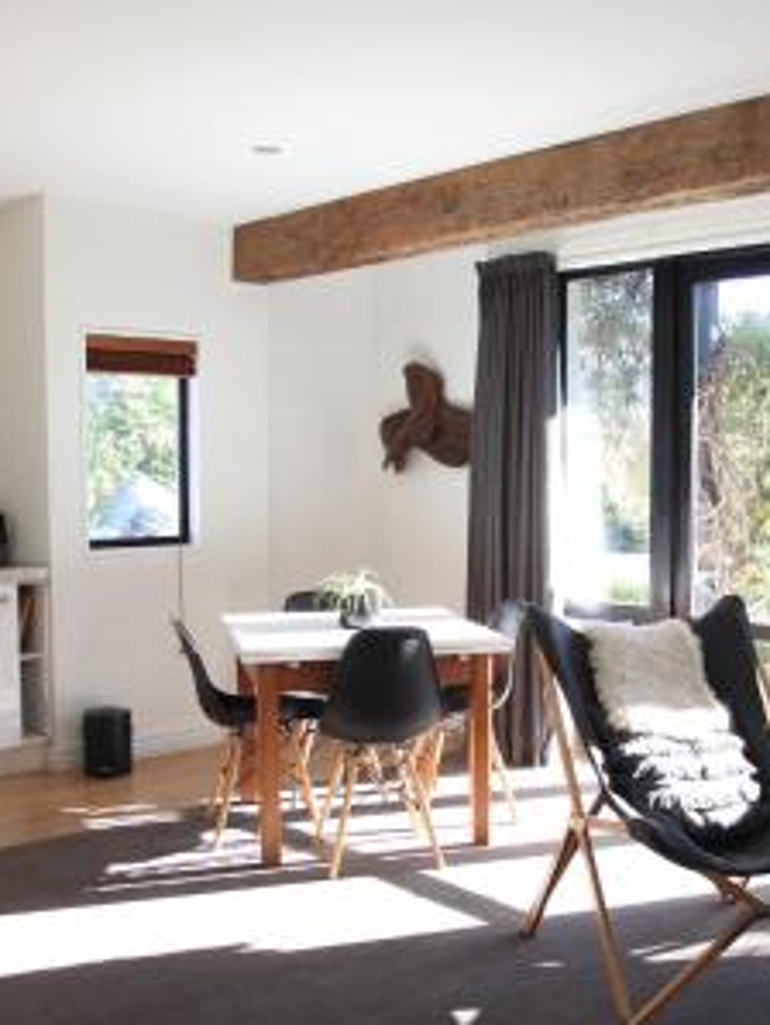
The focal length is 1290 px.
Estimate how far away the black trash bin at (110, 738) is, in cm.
566.0
